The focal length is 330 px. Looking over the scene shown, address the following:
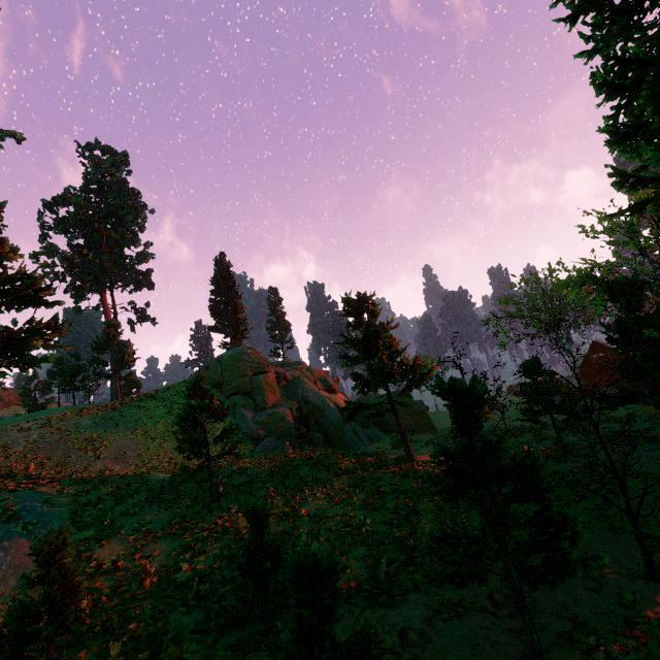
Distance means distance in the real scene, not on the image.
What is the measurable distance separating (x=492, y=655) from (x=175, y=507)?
13.2 metres

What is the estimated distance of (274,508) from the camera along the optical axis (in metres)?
15.2

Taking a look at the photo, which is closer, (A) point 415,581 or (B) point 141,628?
(B) point 141,628

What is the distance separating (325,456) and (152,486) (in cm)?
1033

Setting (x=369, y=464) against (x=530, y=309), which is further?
(x=530, y=309)

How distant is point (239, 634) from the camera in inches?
360

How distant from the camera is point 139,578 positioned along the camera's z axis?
1120 centimetres

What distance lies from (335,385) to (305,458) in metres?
31.5

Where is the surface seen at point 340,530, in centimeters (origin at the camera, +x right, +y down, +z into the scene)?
(44, 817, 1344)

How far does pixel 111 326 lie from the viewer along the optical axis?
35062 mm

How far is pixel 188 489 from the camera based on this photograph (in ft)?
55.5

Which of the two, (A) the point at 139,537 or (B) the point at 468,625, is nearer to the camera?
(B) the point at 468,625

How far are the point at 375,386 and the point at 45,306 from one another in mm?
21835

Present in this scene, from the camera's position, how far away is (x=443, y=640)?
316 inches

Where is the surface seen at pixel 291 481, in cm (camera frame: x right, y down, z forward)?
(-210, 820, 1791)

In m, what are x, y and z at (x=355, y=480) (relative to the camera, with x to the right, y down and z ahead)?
(1.36, 8.06, 17.73)

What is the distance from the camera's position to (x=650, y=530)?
1137 cm

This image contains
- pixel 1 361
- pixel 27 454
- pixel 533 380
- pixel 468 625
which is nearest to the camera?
pixel 468 625

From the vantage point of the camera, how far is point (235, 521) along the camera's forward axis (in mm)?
13977

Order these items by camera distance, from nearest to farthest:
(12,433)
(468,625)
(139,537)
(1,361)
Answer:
1. (468,625)
2. (139,537)
3. (1,361)
4. (12,433)

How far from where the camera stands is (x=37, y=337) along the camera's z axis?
1945cm

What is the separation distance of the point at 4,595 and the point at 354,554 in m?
11.1

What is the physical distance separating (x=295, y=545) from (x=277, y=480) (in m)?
5.97
